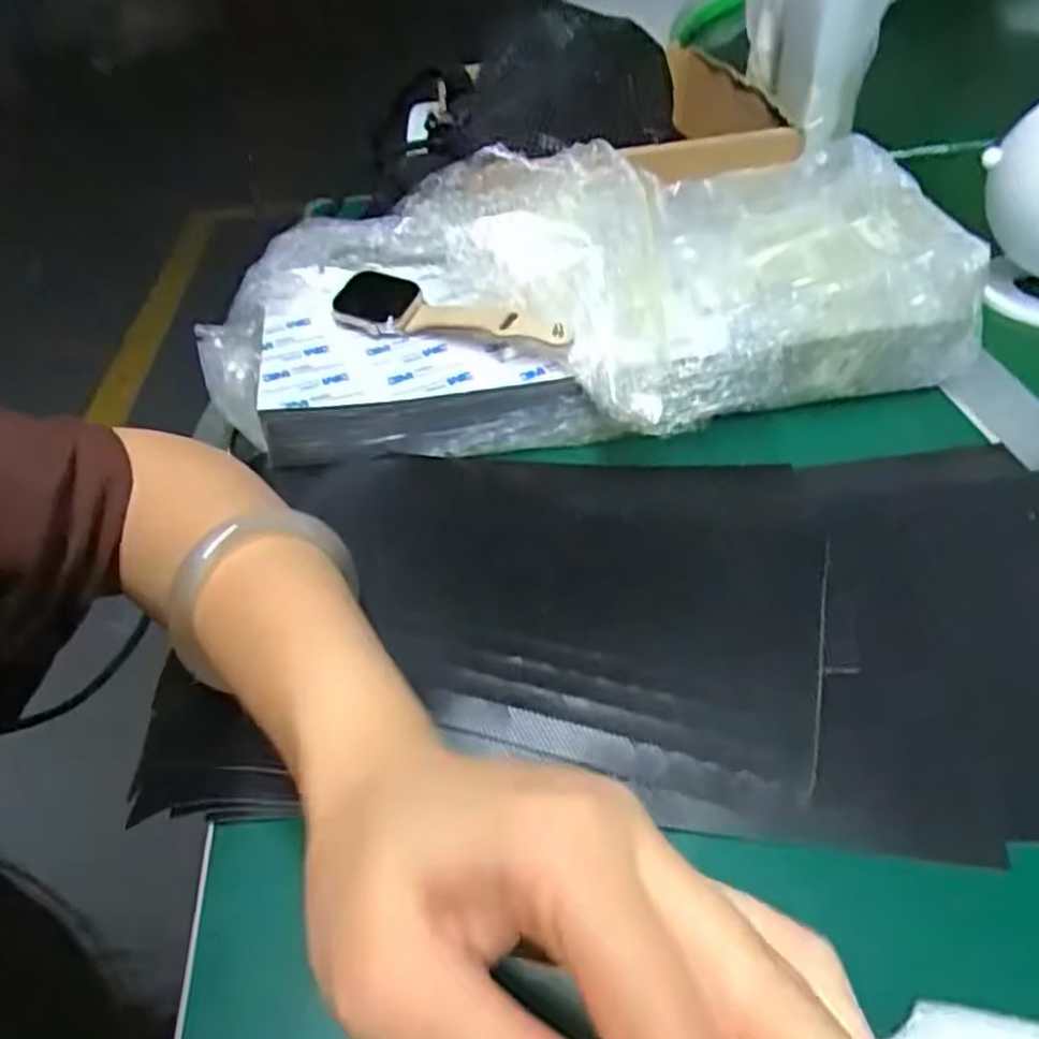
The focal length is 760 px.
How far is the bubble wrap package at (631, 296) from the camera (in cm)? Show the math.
Endpoints: (196, 331), (991, 251)
Actual span ≈ 40.5 cm
Span in pixels = sqrt((991 - 196)^2 + (331 - 251)^2) = 799 px
Distance = focal length * actual span / span in pixels = 760 * 40.5 / 799 = 38.5 cm
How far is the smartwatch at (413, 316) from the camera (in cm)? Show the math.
Endpoints: (345, 284), (566, 346)
Actual span ≈ 11.2 cm
Span in pixels = sqrt((566 - 345)^2 + (346 - 284)^2) = 230 px
Distance = focal length * actual span / span in pixels = 760 * 11.2 / 230 = 37.0 cm
